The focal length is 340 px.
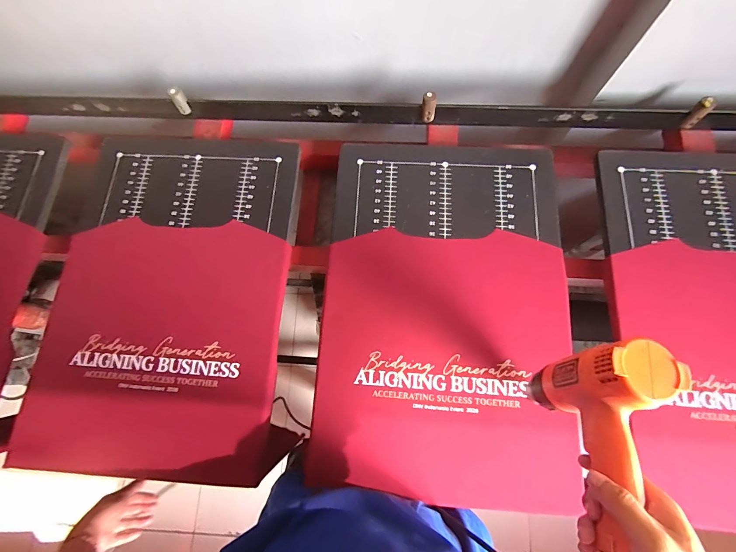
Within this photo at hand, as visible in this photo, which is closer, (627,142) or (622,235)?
(622,235)

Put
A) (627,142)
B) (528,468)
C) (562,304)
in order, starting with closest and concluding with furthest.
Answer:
(528,468) → (562,304) → (627,142)

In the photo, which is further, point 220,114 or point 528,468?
point 220,114

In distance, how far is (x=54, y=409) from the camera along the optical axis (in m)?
0.573

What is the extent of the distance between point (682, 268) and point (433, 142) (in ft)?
1.600

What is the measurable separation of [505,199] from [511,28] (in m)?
0.347

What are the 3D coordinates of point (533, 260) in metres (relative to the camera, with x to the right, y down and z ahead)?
(0.282, -0.026, 0.581)

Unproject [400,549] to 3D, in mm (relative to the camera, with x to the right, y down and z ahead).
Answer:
(31, 256, 318)

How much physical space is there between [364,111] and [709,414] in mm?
764

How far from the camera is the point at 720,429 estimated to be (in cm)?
50.7

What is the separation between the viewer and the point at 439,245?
601mm

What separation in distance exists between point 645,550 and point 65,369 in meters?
0.793

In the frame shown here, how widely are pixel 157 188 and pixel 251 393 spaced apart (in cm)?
43.7

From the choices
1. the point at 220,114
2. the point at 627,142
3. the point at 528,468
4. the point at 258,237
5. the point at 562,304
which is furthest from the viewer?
the point at 627,142

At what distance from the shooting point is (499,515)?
1.332m

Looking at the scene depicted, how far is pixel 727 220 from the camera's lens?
595mm

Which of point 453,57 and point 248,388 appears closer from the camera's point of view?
point 248,388

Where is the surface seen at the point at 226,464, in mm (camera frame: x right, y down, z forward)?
(-217, 290, 523)

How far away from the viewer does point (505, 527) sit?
1328 millimetres

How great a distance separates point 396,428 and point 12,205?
2.937 ft

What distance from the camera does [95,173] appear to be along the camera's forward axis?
2.344ft

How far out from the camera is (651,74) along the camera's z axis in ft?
2.004

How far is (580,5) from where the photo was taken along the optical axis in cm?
59.2
